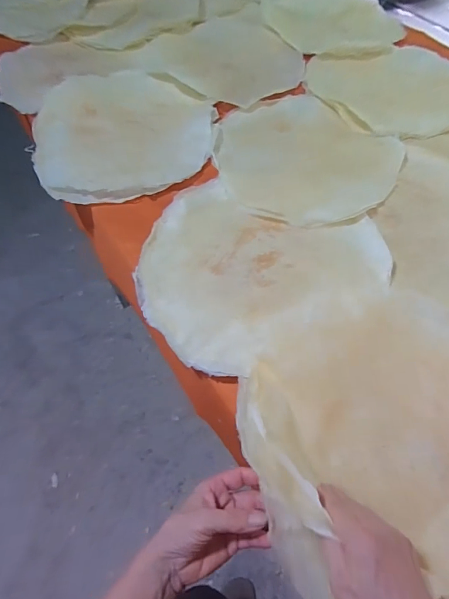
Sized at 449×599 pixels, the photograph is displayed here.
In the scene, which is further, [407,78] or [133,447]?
[133,447]

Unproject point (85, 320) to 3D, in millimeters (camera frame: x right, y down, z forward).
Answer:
(-529, 79, 1372)

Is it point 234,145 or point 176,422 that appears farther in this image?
point 176,422

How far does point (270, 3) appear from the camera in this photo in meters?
0.942

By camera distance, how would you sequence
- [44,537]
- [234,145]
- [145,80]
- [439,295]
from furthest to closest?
[44,537] → [145,80] → [234,145] → [439,295]

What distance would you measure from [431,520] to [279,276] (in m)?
0.345

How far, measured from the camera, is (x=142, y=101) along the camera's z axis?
29.72 inches

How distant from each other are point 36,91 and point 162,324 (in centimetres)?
68.6

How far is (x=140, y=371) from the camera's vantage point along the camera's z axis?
131.5 cm

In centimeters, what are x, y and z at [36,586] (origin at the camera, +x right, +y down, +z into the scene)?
(-53.1, 81.2, 101.5)

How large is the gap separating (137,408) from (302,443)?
91.9 cm

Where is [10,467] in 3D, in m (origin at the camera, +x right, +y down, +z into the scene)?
(-0.692, 0.544, 1.164)

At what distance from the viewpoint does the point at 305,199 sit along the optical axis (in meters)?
0.622

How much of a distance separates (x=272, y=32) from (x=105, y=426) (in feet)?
4.053

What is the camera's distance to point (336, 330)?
47.3cm

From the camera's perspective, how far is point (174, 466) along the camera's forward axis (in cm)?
118.5

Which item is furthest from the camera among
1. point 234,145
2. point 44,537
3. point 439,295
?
point 44,537

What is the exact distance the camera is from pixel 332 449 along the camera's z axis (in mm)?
417

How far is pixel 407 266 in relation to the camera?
0.559 metres

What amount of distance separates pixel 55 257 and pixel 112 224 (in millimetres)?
1169

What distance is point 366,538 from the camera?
29.6cm

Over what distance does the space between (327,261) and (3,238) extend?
5.069 feet

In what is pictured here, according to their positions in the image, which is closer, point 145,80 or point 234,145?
point 234,145
